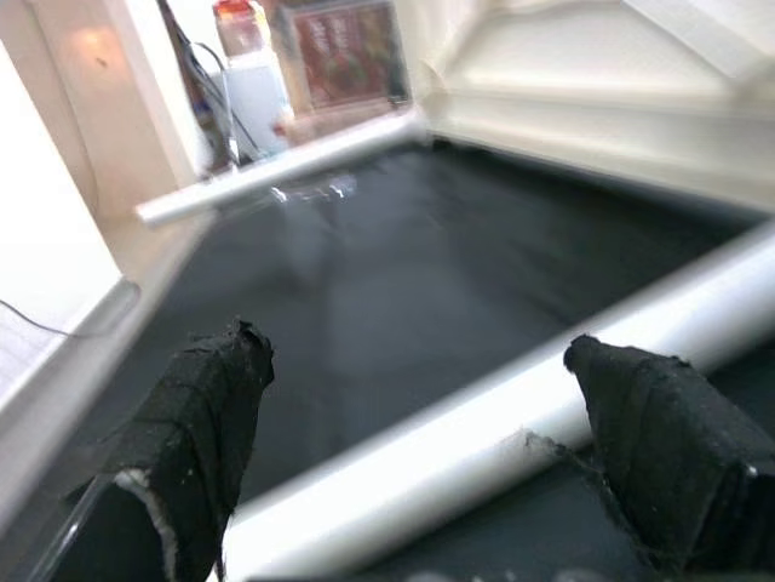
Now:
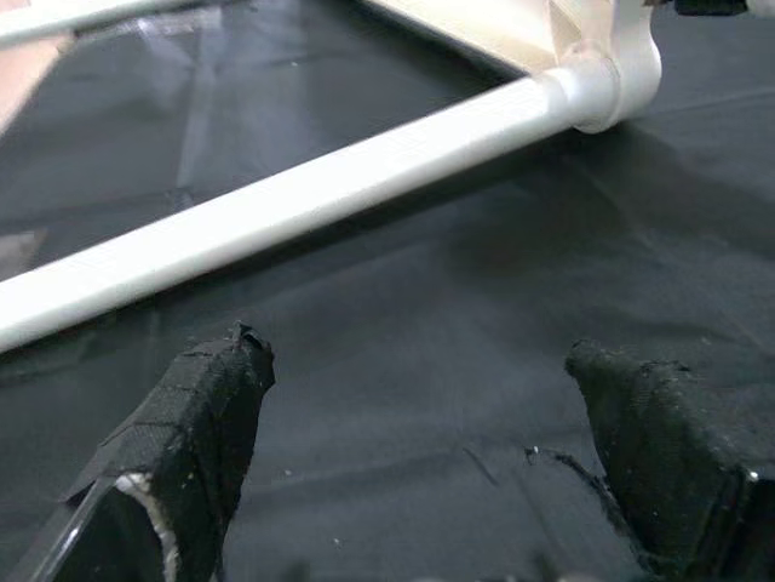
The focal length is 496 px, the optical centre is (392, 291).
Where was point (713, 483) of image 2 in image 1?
on the gripper
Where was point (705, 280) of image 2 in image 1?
out of view
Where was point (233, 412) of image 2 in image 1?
on the gripper
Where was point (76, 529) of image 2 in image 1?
on the gripper
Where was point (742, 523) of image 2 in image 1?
on the gripper
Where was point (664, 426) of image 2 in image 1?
on the gripper
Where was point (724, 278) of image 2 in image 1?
out of view
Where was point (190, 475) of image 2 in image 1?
on the gripper
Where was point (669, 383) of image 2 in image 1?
on the gripper
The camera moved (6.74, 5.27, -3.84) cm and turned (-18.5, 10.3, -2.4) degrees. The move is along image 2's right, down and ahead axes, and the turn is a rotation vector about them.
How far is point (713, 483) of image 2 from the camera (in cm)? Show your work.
Match in image 1: it moves with the camera, so can't triangulate
Estimated depth ≈ 6.3 cm
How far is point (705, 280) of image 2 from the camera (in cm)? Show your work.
Match in image 1: out of view, so can't triangulate
Estimated depth ≈ 25.8 cm
